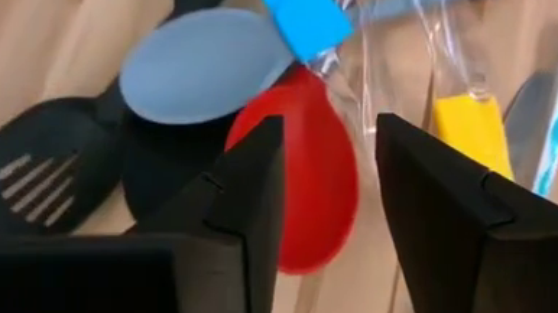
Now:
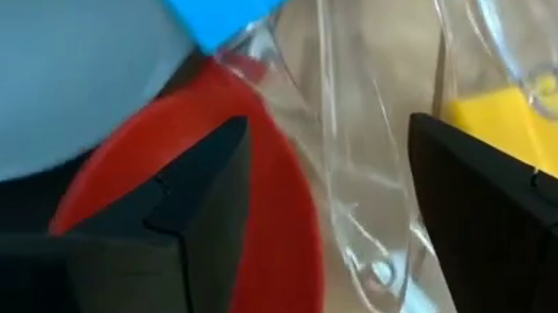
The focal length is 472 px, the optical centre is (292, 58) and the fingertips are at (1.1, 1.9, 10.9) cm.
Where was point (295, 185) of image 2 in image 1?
[344, 143]
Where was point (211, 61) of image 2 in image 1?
[304, 67]
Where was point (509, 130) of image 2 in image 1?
[464, 116]
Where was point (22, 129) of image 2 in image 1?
[200, 98]
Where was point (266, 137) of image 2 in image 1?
[328, 112]
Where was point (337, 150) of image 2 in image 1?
[368, 124]
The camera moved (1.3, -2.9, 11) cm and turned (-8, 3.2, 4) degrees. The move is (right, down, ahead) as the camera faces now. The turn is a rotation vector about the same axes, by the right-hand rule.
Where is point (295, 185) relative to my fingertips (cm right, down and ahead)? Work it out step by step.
In image 1: (344, 143)
Lens distortion: small
Without the rotation = (344, 143) rotated by (8, -3.2, -4) degrees = (320, 73)
Shift in y = 73 − 185 = -112 px
Pixels from centre = 73 − 58 = 15 px
Depth = (focal length × move down − pixels from centre × move ahead) / shift = (472 × (-2.9) − 15 × 11) / (-112) = (-1368.8 − 165) / (-112) = -1533.8 / (-112) = 13.7 cm
Right of the camera = (x − centre x) × depth / focal length = (295 − 292) × 13.7 / 472 = 0.1 cm
Down from the camera = (y − centre y) × depth / focal length = (185 − 58) × 13.7 / 472 = 3.7 cm
From the fingertips = (right, down, depth) − fingertips = (0.1, 3.7, 13.7) − (1.1, 1.9, 10.9) = (-1.0, 1.8, 2.8) cm
Would the fingertips close on that exact spot? no
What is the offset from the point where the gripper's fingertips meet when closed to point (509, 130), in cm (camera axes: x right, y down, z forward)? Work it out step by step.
In image 1: (464, 116)
Lens distortion: small
Without the rotation = (464, 116) rotated by (8, -3.2, -4) degrees = (435, 38)
Shift in y = 38 − 130 = -92 px
Pixels from centre = 38 − 58 = -20 px
Depth = (focal length × move down − pixels from centre × move ahead) / shift = (472 × (-2.9) − (-20) × 11) / (-92) = (-1368.8 − (-220)) / (-92) = -1148.8 / (-92) = 12.5 cm
Right of the camera = (x − centre x) × depth / focal length = (509 − 292) × 12.5 / 472 = 5.7 cm
Down from the camera = (y − centre y) × depth / focal length = (130 − 58) × 12.5 / 472 = 1.9 cm
From the fingertips = (right, down, depth) − fingertips = (5.7, 1.9, 12.5) − (1.1, 1.9, 10.9) = (4.6, 0.0, 1.6) cm
Would the fingertips close on that exact spot? maybe
